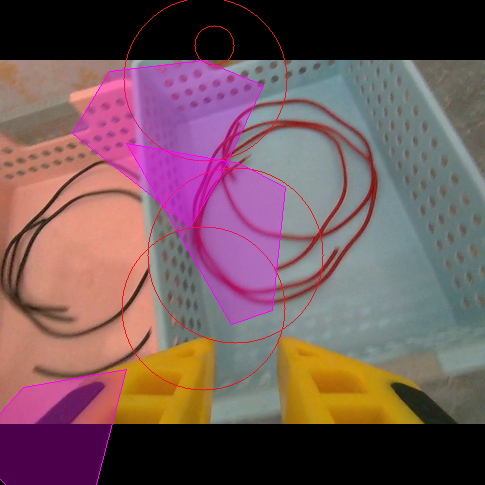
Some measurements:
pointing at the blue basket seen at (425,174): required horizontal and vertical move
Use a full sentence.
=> To line the gripper up with the blue basket seen at (425,174), it should move 13.3 cm to the right and 2.0 cm up.
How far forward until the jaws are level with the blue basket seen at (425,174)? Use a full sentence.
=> The fingertips would draw level with the blue basket seen at (425,174) after a forward move of 14.9 cm.
